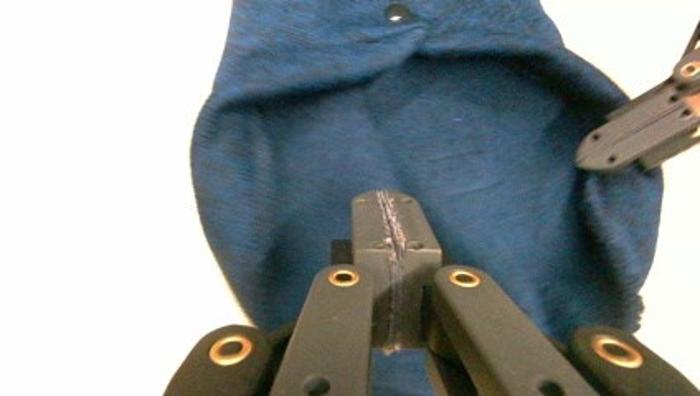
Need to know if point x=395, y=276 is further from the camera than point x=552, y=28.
No
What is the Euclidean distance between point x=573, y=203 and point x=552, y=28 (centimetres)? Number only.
9.3
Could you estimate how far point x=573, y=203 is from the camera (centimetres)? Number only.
16.9
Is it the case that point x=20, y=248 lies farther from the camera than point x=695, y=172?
No
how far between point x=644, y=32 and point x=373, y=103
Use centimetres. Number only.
17.4
